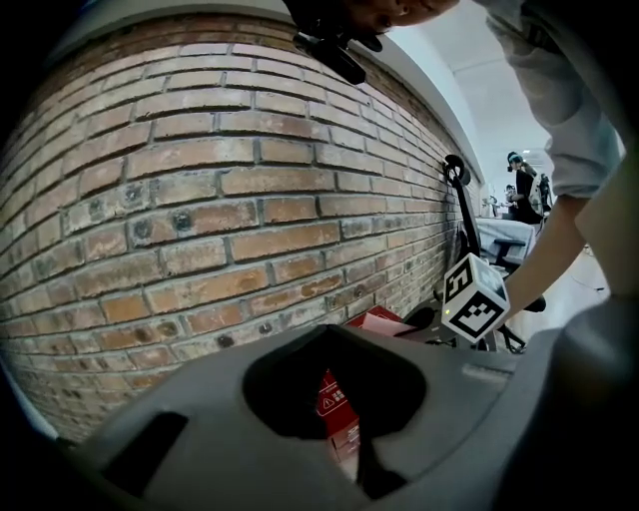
Depth to the spot at pixel [400, 200], please. -> roughly 47.0 cm
Find the depth of the spot at pixel [190, 254]. -> roughly 20.5 cm
What is the depth value of the spot at pixel [427, 180]? -> roughly 57.3 cm
Please tell me the depth of the spot at pixel [319, 241] as seen from the camera. -> roughly 32.8 cm
What's the depth of the spot at pixel [315, 177] in this frame? -> roughly 29.9 cm
Depth to the spot at pixel [320, 236], please. -> roughly 33.0 cm
Camera distance of the spot at pixel [453, 231]? -> roughly 88.8 cm
